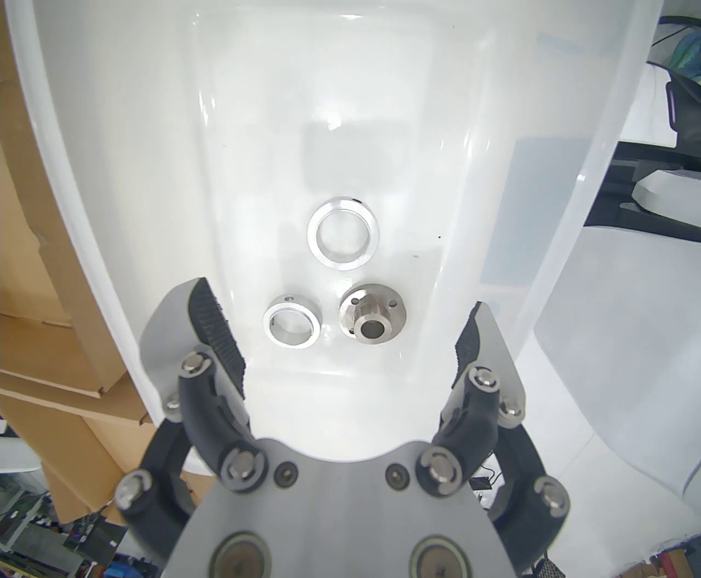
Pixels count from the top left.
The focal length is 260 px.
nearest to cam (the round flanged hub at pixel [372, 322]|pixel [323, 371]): round flanged hub at pixel [372, 322]
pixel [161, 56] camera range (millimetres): 146
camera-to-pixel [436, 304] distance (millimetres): 215
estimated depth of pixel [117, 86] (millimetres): 154
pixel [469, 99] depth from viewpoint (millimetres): 147
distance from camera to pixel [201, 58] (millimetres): 147
